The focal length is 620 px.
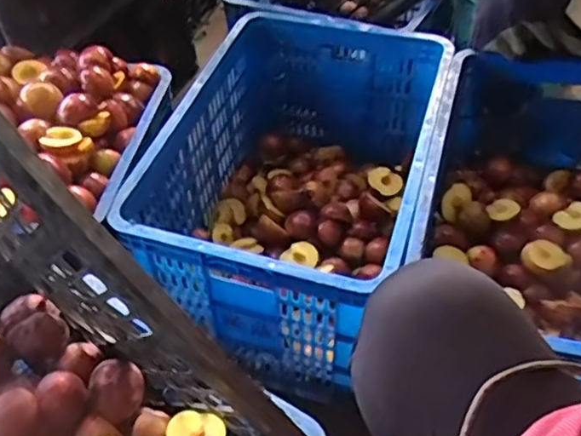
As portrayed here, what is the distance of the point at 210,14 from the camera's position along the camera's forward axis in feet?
5.450

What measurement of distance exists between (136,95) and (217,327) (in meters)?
0.356

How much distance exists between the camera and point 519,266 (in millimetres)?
926

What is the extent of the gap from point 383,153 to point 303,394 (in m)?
0.539

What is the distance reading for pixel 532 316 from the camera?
0.891m

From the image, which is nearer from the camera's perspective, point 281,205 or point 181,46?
point 281,205

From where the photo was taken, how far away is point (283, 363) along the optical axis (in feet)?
2.910

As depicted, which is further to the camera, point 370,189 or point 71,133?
point 370,189

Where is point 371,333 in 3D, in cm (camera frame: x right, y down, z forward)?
(6.4, 9.1, 48.4)

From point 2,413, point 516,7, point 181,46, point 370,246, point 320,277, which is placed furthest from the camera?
point 181,46

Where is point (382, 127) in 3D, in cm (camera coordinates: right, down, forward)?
(17.5, -17.2, 119.6)

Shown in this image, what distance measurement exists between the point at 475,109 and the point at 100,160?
628 mm

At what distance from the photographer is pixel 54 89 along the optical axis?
33.17 inches

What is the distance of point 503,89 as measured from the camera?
1040 millimetres

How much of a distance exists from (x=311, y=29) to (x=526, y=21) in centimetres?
35.3

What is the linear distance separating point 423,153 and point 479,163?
260 millimetres

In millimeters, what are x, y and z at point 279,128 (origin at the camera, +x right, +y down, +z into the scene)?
(-23, -187, 1311)

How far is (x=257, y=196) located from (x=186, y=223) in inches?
5.59

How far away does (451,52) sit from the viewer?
3.339 feet

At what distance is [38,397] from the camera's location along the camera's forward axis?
538 mm

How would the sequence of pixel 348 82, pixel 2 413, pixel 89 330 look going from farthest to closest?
pixel 348 82 > pixel 89 330 > pixel 2 413

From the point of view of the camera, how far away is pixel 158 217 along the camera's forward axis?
87.9 cm

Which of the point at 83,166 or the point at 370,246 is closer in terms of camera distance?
the point at 83,166
